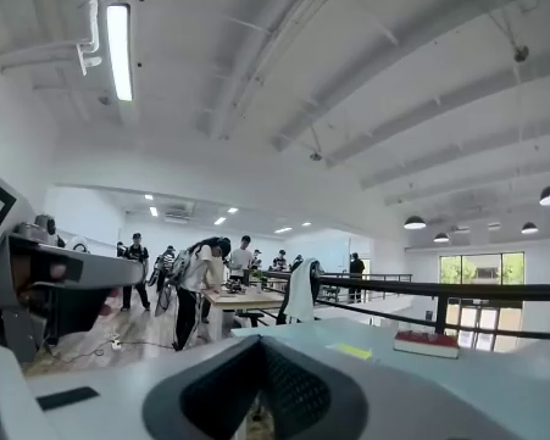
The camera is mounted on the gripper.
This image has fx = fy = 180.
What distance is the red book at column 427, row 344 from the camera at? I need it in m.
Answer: 0.50 m
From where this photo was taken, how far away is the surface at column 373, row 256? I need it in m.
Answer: 4.99 m
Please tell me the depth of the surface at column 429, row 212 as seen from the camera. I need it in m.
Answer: 5.10 m
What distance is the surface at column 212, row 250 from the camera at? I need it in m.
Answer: 1.96 m
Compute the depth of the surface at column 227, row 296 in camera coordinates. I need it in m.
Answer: 1.71 m
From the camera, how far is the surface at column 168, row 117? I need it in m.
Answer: 2.78 m
